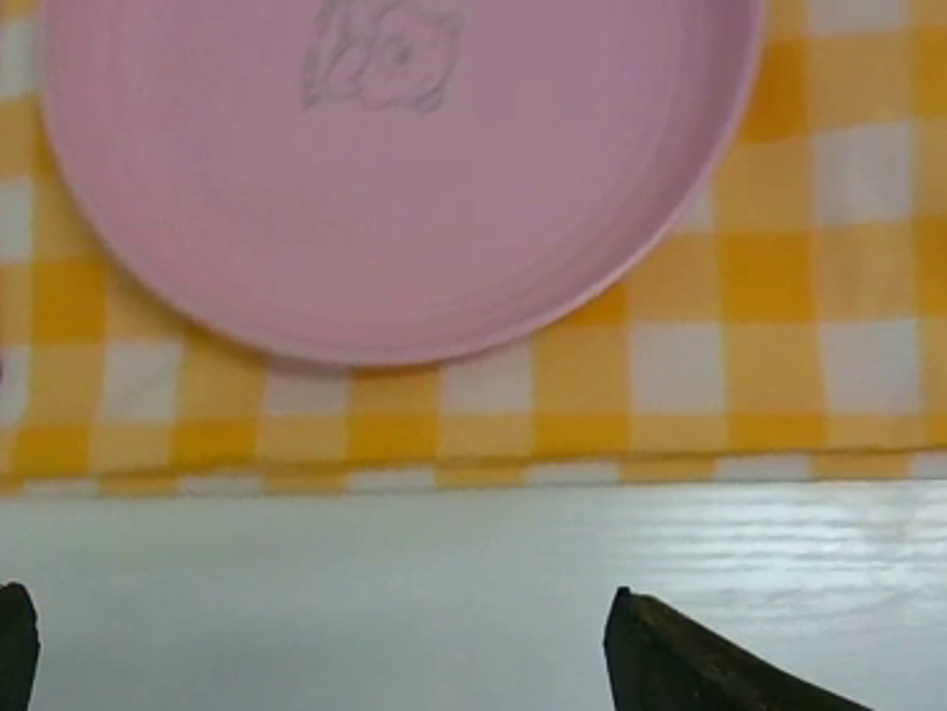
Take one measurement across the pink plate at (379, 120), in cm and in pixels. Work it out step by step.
Actual size ≈ 19.0 cm
Opposite edges: (49, 121), (735, 121)
Apparent size = 735 - 49 = 686 px
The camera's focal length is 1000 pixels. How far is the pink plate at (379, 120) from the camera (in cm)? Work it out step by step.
Depth = focal length · actual size / apparent size = 1000 · 19.0 / 686 = 27.7 cm
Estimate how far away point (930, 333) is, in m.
0.262
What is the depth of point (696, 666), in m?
0.114
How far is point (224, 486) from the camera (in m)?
0.292
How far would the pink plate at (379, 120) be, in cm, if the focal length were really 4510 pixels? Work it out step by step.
Depth = focal length · actual size / apparent size = 4510 · 19.0 / 686 = 124.9 cm
